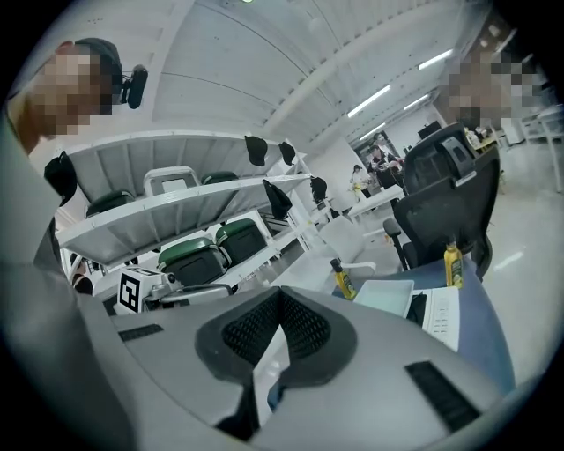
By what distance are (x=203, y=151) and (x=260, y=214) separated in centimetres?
327.4

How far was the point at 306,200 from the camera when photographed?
159.52 inches

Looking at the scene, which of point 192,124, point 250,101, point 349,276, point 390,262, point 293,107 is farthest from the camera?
point 293,107

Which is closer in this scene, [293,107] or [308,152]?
[293,107]

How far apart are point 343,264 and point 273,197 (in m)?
0.765

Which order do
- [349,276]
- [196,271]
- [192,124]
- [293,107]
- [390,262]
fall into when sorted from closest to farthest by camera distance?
[196,271] < [390,262] < [349,276] < [192,124] < [293,107]

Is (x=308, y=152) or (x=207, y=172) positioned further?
(x=308, y=152)

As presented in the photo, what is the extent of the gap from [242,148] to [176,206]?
0.795 m

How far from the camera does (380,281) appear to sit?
34.3 centimetres

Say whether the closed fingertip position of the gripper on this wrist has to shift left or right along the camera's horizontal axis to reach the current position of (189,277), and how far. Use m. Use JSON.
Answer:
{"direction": "left", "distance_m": 0.412}

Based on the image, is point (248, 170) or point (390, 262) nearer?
point (390, 262)

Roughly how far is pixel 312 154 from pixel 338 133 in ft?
3.739

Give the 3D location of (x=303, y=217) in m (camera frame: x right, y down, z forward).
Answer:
(0.297, -0.076, 1.880)

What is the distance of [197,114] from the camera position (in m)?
1.280

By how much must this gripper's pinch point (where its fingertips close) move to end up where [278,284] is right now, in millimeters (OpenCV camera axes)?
(-37, 522, 1065)

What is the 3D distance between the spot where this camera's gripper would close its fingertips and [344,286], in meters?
0.558

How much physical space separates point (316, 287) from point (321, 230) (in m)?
0.529

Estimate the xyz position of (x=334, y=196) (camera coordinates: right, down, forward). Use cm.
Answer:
(185.2, -91.9, 454.9)

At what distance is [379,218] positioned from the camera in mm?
3078

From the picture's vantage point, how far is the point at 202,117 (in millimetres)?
1360

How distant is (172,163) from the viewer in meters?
0.747

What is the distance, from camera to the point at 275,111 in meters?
1.955

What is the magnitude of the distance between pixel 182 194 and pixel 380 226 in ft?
11.269

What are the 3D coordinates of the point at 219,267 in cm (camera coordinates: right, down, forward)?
(-31.3, 22.4, 60.7)

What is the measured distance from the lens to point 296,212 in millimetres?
1862

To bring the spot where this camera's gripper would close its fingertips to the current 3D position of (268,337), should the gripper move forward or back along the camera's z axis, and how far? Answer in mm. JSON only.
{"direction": "back", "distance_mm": 26}

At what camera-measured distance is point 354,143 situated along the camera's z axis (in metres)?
4.561
